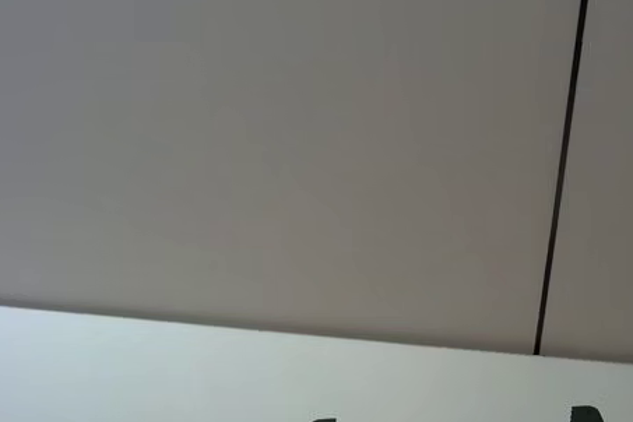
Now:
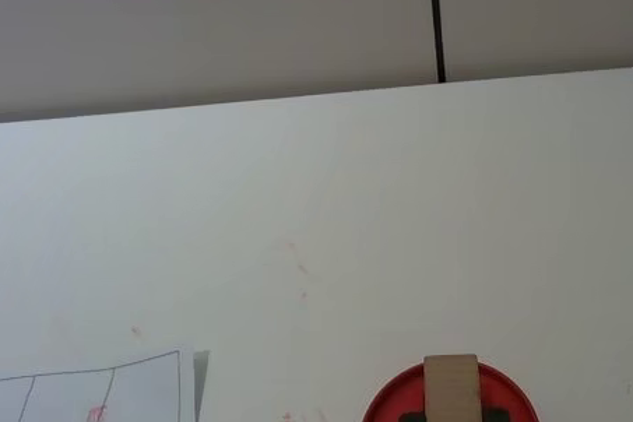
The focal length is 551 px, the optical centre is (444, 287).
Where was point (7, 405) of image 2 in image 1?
out of view
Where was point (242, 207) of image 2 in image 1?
out of view
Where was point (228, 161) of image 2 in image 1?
[363, 401]
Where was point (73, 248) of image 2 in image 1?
out of view
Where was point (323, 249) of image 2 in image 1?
out of view
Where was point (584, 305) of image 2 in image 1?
out of view
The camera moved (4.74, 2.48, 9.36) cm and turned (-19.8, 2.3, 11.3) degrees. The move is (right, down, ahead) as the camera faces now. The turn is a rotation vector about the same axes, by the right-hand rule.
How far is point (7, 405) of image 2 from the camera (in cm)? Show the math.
Match in image 1: out of view, so can't triangulate
Depth ≈ 22.4 cm
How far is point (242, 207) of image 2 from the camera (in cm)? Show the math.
Match in image 1: out of view, so can't triangulate
Depth ≈ 27.6 cm
